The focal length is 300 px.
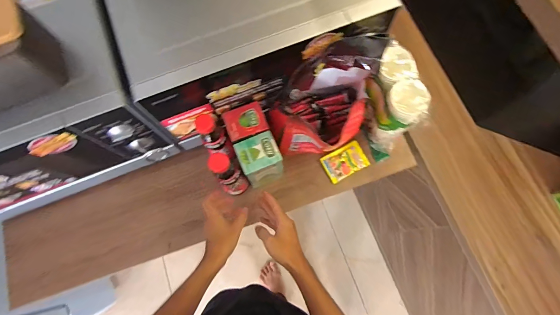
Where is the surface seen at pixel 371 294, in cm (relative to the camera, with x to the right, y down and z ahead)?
(40.0, 59.8, 131.9)

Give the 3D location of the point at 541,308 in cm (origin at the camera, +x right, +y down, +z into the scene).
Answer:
(55.6, 32.2, 64.3)

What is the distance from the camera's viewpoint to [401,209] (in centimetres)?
97.9

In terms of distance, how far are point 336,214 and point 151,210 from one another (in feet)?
3.098

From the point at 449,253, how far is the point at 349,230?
0.650 meters

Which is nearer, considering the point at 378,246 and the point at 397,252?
the point at 397,252

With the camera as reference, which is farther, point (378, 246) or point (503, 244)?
point (378, 246)

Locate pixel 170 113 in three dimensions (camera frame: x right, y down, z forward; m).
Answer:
(-0.205, -0.082, 0.565)

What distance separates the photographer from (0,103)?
1.532 ft

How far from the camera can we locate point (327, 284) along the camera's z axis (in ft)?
4.313

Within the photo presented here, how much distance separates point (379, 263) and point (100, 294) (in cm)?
112.1

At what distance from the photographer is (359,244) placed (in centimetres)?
138.4

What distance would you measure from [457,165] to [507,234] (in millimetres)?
181

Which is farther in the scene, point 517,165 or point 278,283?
point 278,283

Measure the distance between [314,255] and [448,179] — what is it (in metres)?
0.760

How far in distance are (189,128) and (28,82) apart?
10.35 inches

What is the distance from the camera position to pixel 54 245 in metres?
0.675

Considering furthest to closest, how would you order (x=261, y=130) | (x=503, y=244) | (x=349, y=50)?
1. (x=503, y=244)
2. (x=261, y=130)
3. (x=349, y=50)

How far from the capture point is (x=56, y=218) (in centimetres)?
67.9

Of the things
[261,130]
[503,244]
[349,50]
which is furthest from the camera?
[503,244]

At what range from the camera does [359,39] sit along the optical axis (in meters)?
0.519

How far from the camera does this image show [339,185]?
0.717 meters

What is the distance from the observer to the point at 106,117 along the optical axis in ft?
1.588
